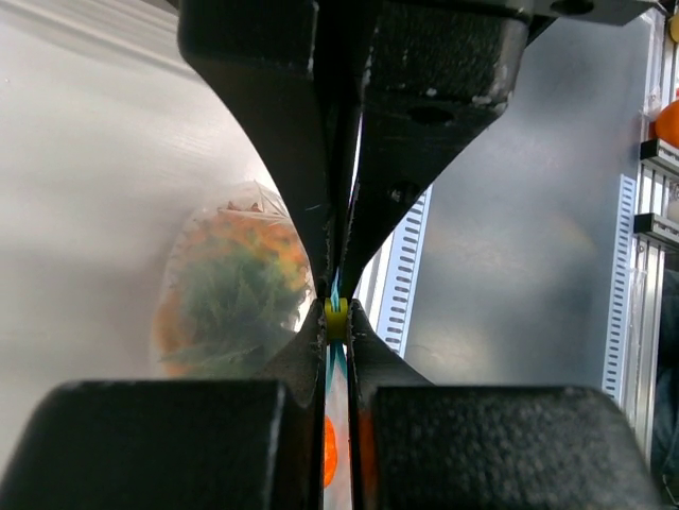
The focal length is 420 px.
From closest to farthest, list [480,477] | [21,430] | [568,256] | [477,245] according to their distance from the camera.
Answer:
[480,477] → [21,430] → [477,245] → [568,256]

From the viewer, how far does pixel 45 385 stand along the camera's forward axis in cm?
31.5

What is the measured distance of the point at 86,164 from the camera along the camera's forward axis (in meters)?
0.336

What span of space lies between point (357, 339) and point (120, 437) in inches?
3.03

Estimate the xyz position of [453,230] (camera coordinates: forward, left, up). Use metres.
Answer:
(0.487, -0.130, 0.033)

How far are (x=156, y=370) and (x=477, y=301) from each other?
1.162 ft

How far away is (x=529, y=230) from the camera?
539 millimetres

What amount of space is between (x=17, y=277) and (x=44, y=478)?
36.2 centimetres

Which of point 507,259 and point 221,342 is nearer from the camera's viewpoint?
point 221,342

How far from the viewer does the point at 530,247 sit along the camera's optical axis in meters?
0.538

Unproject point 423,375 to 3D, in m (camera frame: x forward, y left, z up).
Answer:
(0.458, -0.089, -0.130)

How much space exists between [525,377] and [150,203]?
47.1 centimetres

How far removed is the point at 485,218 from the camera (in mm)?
509

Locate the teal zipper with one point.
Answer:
[336, 356]

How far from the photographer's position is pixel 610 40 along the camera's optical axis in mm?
640

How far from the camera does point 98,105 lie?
1.125 feet

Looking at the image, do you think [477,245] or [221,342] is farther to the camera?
[477,245]

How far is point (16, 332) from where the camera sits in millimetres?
310
